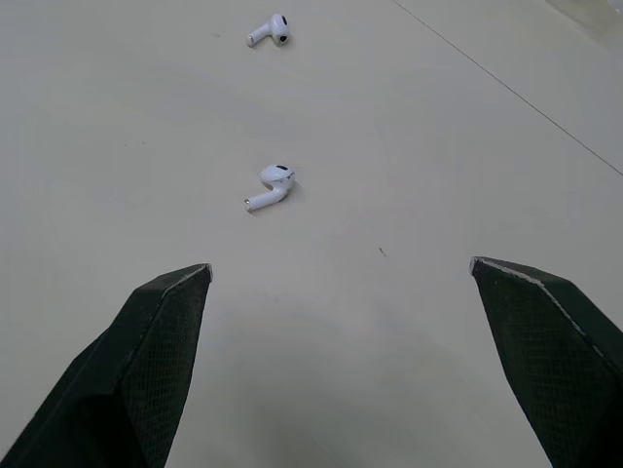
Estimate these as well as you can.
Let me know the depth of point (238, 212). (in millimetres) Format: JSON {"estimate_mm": 188}
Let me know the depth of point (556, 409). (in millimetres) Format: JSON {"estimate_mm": 68}
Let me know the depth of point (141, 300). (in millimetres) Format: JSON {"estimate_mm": 72}
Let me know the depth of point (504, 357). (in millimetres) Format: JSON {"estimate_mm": 87}
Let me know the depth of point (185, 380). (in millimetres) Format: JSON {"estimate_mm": 83}
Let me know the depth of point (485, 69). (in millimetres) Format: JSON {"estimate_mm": 295}
